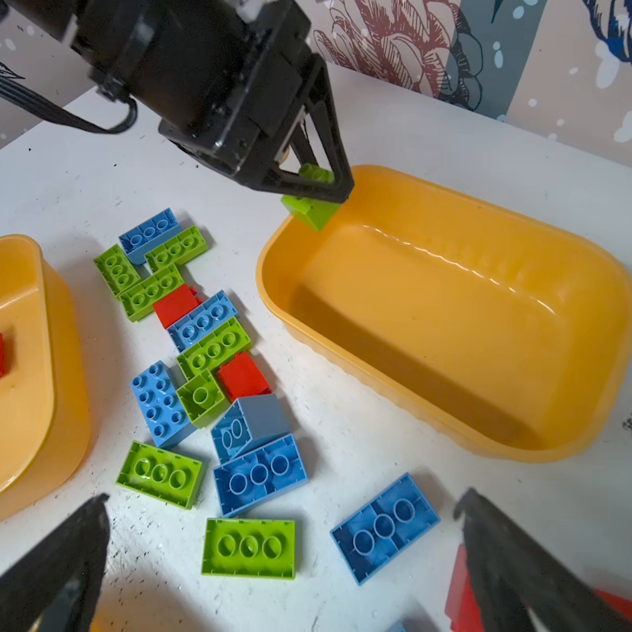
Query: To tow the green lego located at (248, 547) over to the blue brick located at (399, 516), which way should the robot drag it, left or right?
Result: right
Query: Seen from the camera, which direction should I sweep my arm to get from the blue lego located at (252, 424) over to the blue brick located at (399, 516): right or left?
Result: right
